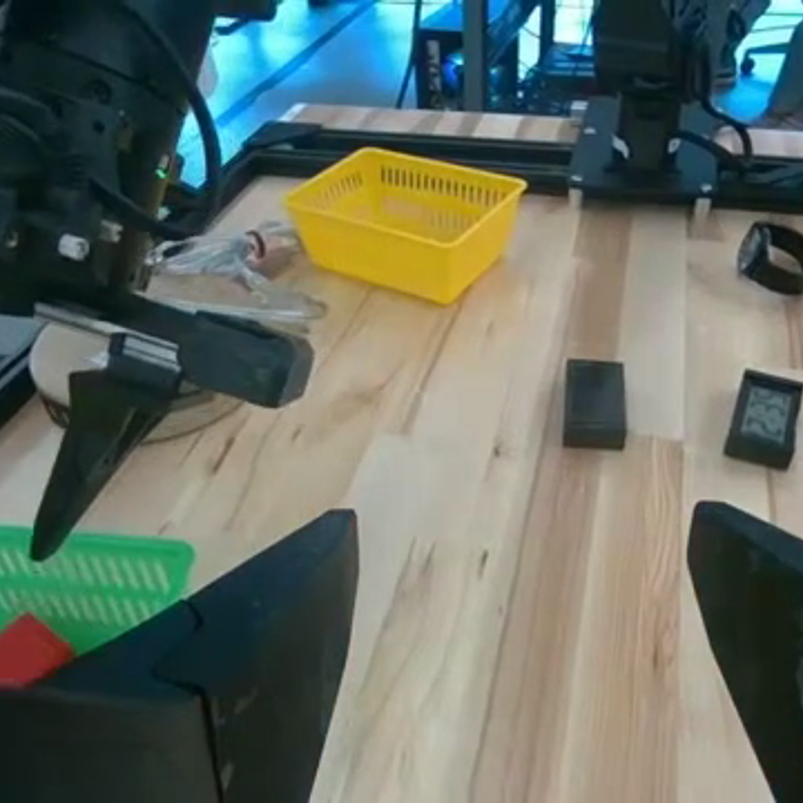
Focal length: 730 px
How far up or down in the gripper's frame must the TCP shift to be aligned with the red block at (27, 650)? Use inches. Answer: 5.7 in down.
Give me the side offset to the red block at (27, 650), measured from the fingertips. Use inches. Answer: 7.8 in to the left.
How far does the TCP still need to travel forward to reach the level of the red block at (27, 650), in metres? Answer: About 0.154 m.
